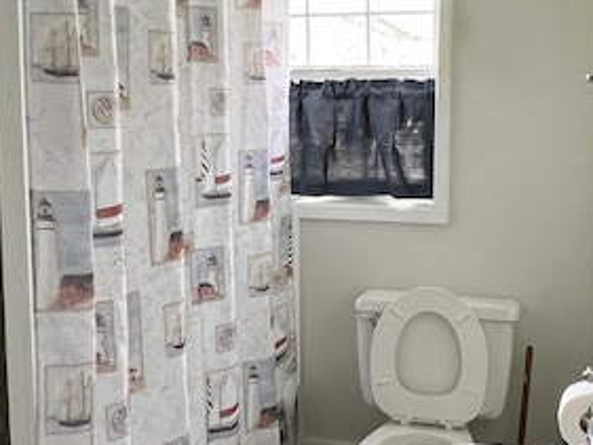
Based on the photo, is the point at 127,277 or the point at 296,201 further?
the point at 296,201

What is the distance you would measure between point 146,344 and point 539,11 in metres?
1.64

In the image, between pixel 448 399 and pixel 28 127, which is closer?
pixel 28 127

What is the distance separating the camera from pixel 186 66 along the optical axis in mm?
1950

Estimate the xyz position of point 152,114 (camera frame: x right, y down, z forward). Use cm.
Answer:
(-34, -26, 175)

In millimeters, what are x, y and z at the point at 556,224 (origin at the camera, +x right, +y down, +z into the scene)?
(900, 5, 2435)

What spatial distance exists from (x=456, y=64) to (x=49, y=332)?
64.3 inches

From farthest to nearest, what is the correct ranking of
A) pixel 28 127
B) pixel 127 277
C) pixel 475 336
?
pixel 475 336 → pixel 127 277 → pixel 28 127

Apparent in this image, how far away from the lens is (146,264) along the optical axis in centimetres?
180

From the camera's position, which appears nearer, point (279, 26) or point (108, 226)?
point (108, 226)

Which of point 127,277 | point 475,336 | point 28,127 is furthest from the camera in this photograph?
point 475,336

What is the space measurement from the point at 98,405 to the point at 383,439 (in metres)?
1.03

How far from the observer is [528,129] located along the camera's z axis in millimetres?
2416

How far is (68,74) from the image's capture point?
1386 millimetres

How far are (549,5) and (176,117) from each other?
1352 millimetres

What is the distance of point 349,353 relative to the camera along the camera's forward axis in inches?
110

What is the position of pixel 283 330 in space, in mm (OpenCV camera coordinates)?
(-38, 373, 2632)

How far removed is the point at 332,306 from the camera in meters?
2.78

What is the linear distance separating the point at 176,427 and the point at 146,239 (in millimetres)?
515

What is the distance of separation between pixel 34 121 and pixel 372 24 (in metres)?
1.58

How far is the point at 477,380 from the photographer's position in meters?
2.37

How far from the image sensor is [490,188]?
250 centimetres

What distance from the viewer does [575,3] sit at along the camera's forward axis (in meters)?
2.28
